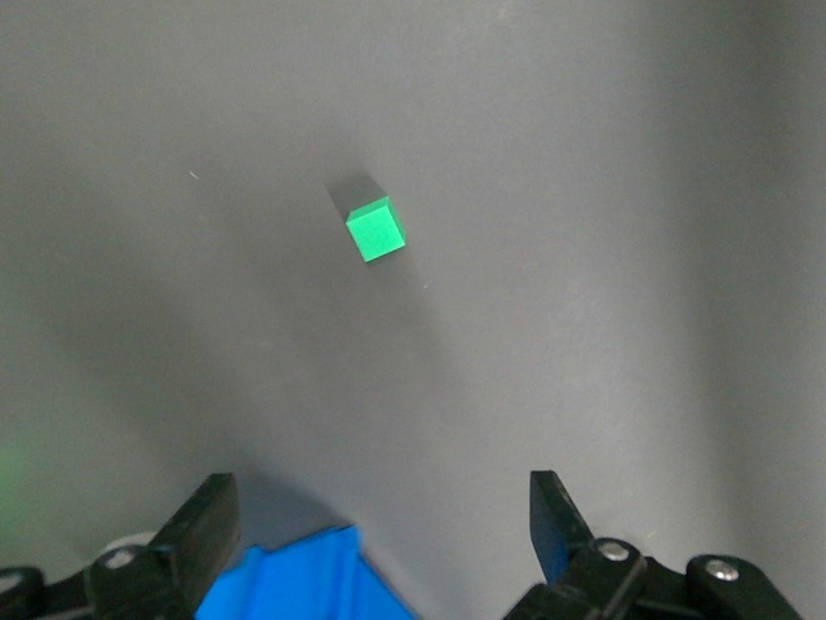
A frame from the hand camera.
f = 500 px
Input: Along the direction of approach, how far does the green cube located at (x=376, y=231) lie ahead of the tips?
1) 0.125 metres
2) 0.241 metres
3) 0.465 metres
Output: 2)
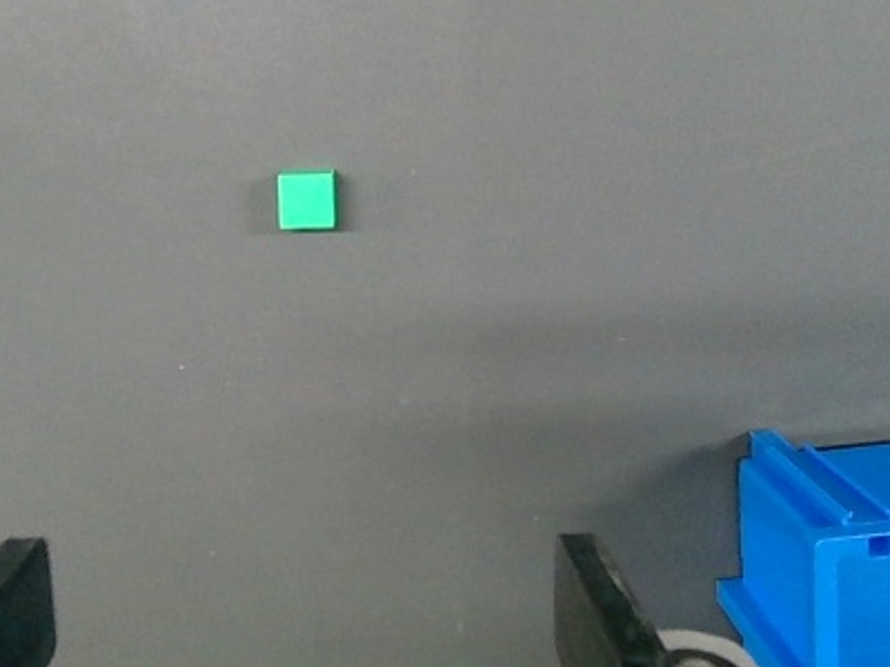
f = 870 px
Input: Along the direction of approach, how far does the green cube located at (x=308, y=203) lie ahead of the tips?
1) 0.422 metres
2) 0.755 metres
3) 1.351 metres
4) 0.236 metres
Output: 1)
